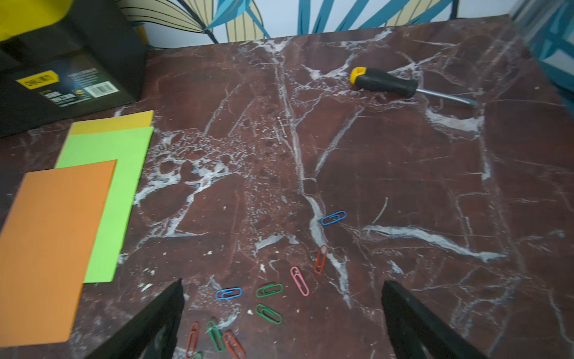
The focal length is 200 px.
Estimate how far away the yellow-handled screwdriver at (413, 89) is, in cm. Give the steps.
Physical size ~ 16.5 cm
Edge pixels: (350, 74), (476, 104)
Size in the image = sqrt((476 - 350)**2 + (104 - 74)**2) = 130 px
Depth = focal length * physical size / size in the image = 200 * 16.5 / 130 = 25.4 cm
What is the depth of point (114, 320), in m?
0.22
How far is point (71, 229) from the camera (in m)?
0.27
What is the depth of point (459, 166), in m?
0.24
